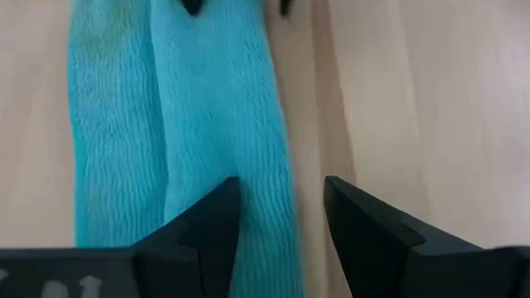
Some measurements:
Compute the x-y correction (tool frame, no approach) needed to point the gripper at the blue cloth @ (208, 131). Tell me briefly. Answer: Correction is 2.9 centimeters left and 1.7 centimeters up.
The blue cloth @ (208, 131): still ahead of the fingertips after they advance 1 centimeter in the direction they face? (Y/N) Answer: Y.
